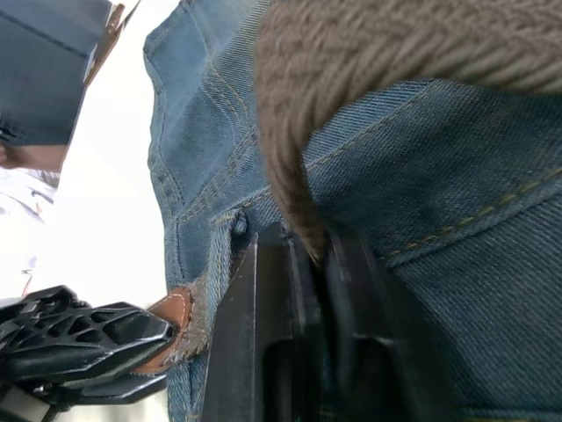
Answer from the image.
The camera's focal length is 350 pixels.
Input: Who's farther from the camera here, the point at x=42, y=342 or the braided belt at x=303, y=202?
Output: The point at x=42, y=342, by depth.
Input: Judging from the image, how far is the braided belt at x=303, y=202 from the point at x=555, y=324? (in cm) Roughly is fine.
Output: Just about 5 cm.
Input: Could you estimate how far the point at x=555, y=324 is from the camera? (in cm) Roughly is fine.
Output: Somewhere near 6 cm.
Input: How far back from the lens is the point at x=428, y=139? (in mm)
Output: That's 88 mm.
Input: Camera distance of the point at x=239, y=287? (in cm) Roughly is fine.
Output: About 7 cm from the camera.
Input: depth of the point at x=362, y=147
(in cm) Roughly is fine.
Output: Looks like 10 cm.
